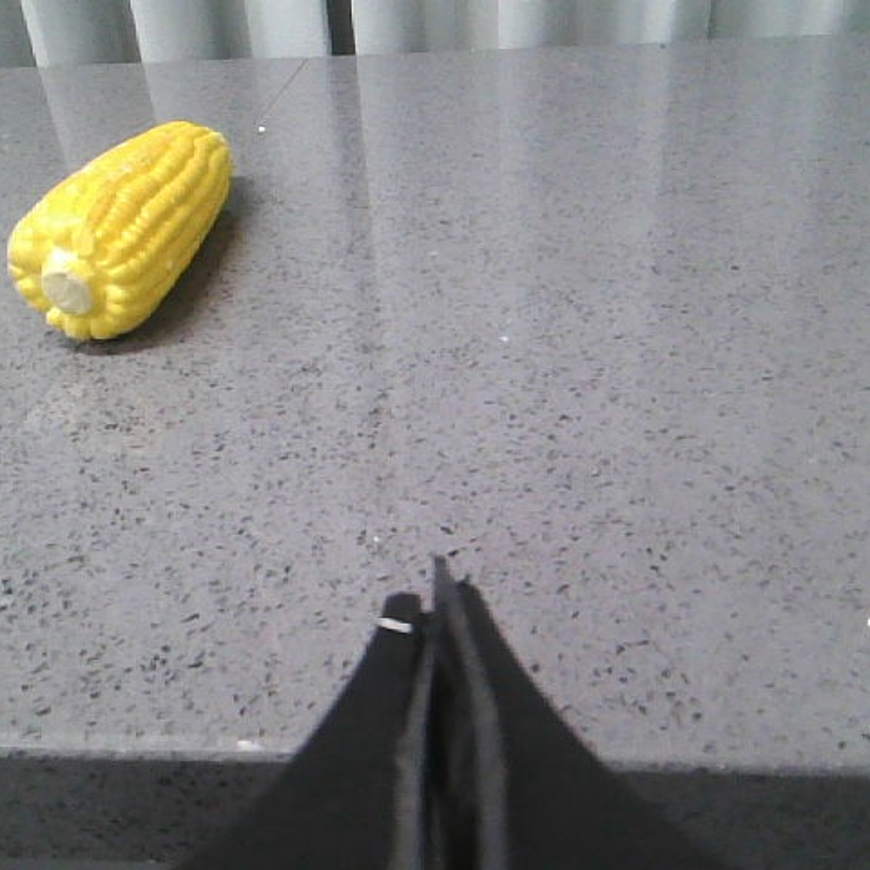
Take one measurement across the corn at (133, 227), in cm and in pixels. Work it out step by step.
True size ≈ 4.9 cm
Edge pixels: (78, 172), (178, 272)
Apparent size = √((178 - 78)² + (272 - 172)²) = 141 px
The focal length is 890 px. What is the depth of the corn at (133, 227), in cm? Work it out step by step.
Depth = focal length · true size / apparent size = 890 · 4.9 / 141 = 30.9 cm
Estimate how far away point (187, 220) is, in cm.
33.8
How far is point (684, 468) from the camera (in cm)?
23.6
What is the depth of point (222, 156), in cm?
39.4
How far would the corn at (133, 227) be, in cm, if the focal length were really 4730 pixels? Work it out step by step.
Depth = focal length · true size / apparent size = 4730 · 4.9 / 141 = 164.4 cm
